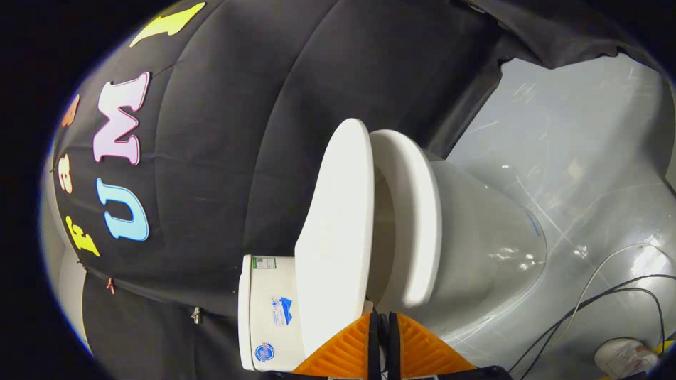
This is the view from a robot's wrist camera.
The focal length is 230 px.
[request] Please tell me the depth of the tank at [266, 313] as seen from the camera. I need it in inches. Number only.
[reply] 18.4
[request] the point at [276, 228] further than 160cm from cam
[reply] Nope
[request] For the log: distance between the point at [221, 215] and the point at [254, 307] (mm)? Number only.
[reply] 425
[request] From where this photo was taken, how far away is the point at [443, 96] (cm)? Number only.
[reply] 65.4
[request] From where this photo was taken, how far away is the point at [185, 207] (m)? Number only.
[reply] 0.710
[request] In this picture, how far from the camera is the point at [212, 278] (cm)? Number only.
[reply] 94.8
